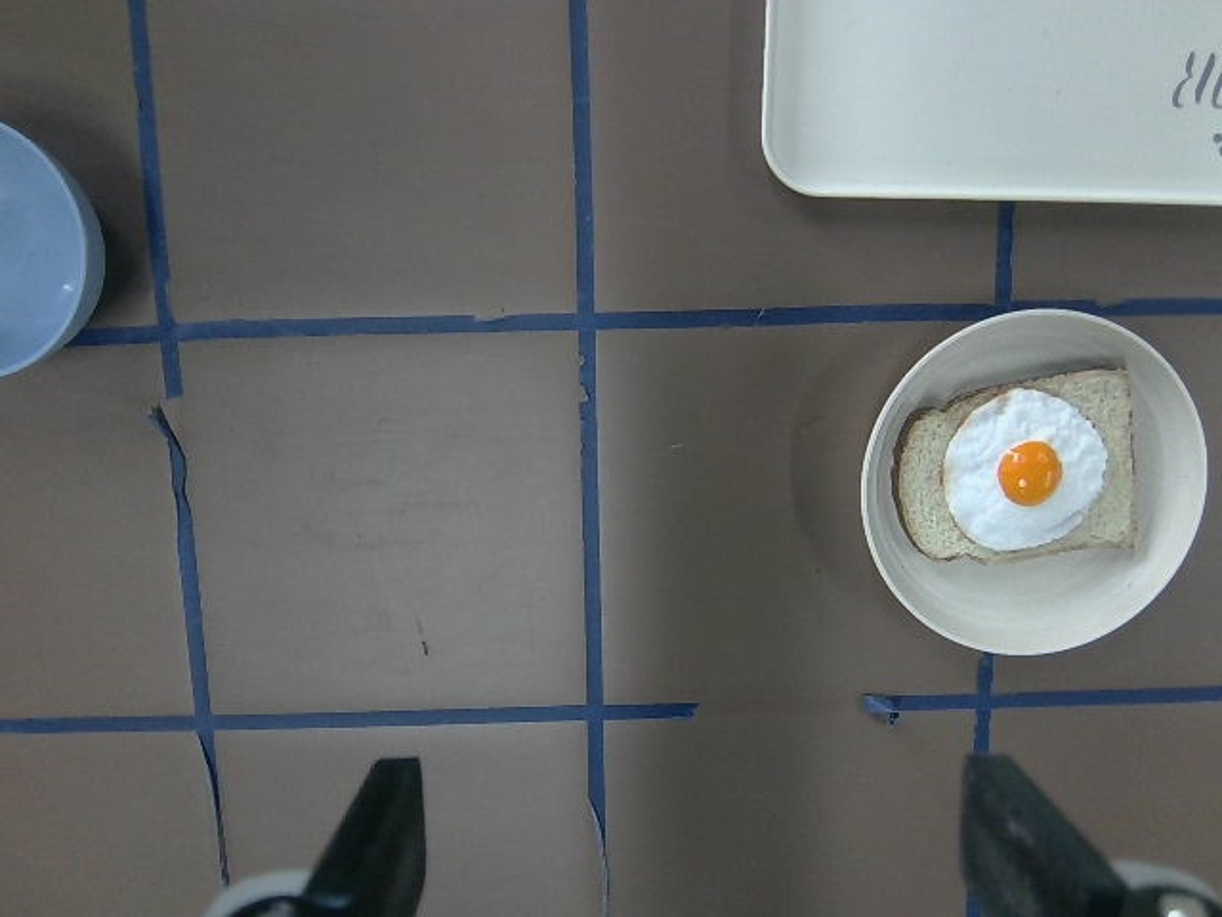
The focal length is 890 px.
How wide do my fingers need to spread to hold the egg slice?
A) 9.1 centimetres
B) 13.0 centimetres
A
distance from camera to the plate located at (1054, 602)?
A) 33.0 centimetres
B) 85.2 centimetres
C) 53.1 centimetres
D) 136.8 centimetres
C
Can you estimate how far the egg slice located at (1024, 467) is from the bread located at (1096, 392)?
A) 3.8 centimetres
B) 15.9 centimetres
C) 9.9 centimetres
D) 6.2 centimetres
D
